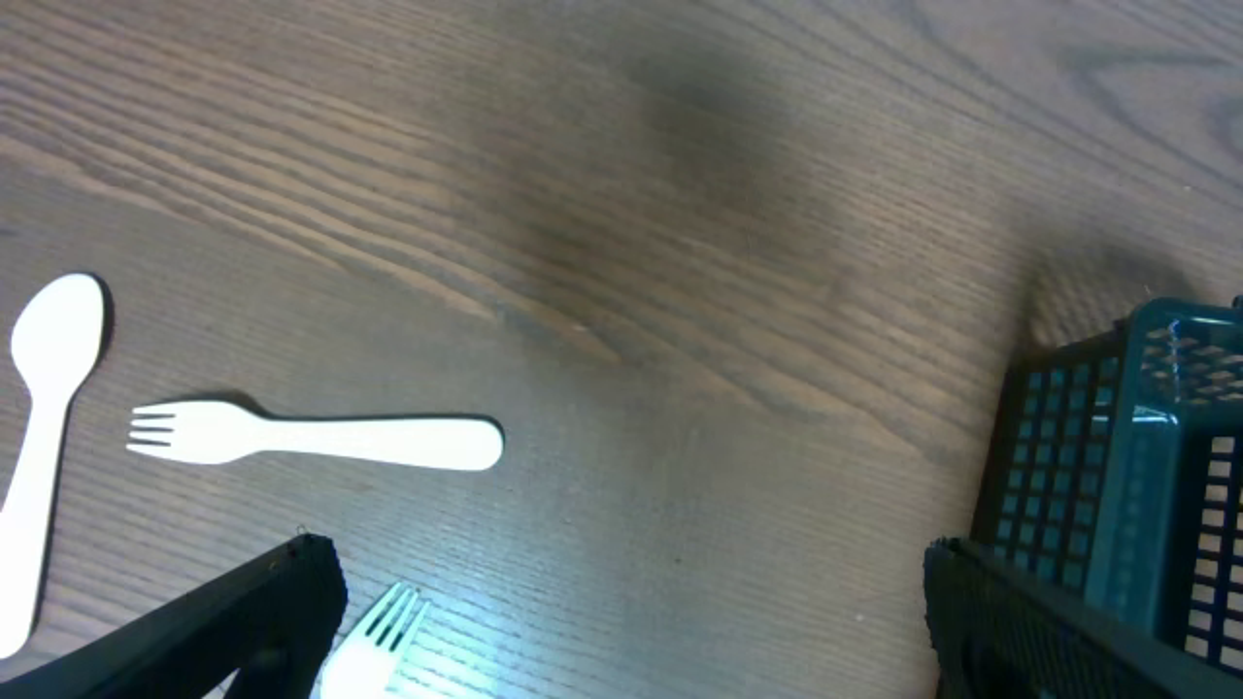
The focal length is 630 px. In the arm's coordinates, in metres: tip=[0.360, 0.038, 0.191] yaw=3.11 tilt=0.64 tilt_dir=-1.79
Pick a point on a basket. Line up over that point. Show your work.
Basket: pixel (1111, 488)
Spot straight below the gripper: (561, 495)
Gap right in the image ≈ 0.208 m
Gap up in the image ≈ 0.008 m
Image right, in the arm's axes = (cos(yaw), sin(yaw)) = (cos(3.11), sin(3.11)) = (-1.000, 0.032)
Image up, in the arm's axes = (-sin(yaw), cos(yaw)) = (-0.032, -1.000)
Move = gap right × image right + gap up × image up = 0.208 × (-1.000, 0.032) + 0.008 × (-0.032, -1.000) = (-0.208, -0.001) m
Target = tip + move = (0.360, 0.038) + (-0.208, -0.001) = (0.152, 0.037) m
Distance to move = √((-0.208)² + (-0.001)²) = 0.208 m
Already lined up (within 0.02 m)? 0.208 ≥ 0.02, so no
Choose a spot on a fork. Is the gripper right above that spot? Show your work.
Fork: pixel (208, 433)
Spot straight below the gripper: (561, 495)
Gap right in the image ≈ -0.155 m
Gap up in the image ≈ 0.025 m
Image right, in the arm's axes = (cos(yaw), sin(yaw)) = (cos(3.11), sin(3.11)) = (-1.000, 0.032)
Image up, in the arm's axes = (-sin(yaw), cos(yaw)) = (-0.032, -1.000)
Move = gap right × image right + gap up × image up = -0.155 × (-1.000, 0.032) + 0.025 × (-0.032, -1.000) = (0.154, -0.030) m
Target = tip + move = (0.360, 0.038) + (0.154, -0.030) = (0.514, 0.008) m
Distance to move = √(0.154² + (-0.030)²) = 0.157 m
Lined up (within 0.02 m)? 0.157 ≥ 0.02, so no
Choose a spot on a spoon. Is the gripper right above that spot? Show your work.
Spoon: pixel (59, 331)
Spot straight below the gripper: (561, 495)
Gap right in the image ≈ -0.222 m
Gap up in the image ≈ 0.069 m
Image right, in the arm's axes = (cos(yaw), sin(yaw)) = (cos(3.11), sin(3.11)) = (-1.000, 0.032)
Image up, in the arm's axes = (-sin(yaw), cos(yaw)) = (-0.032, -1.000)
Move = gap right × image right + gap up × image up = -0.222 × (-1.000, 0.032) + 0.069 × (-0.032, -1.000) = (0.220, -0.076) m
Target = tip + move = (0.360, 0.038) + (0.220, -0.076) = (0.580, -0.038) m
Distance to move = √(0.220² + (-0.076)²) = 0.233 m
Lined up (within 0.02 m)? 0.233 ≥ 0.02, so no
